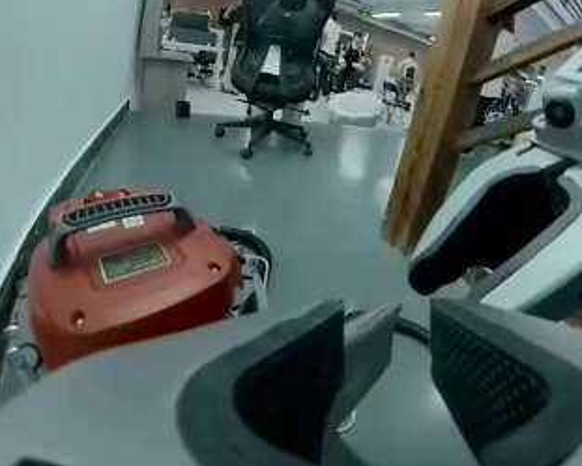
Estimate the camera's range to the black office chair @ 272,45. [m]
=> 1.426 metres.
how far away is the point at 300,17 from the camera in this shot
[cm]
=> 132.7 centimetres.
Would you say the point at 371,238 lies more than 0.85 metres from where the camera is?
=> Yes.
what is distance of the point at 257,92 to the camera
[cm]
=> 153.3 centimetres.
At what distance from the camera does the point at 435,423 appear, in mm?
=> 529 millimetres.
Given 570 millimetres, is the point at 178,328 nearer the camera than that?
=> Yes.
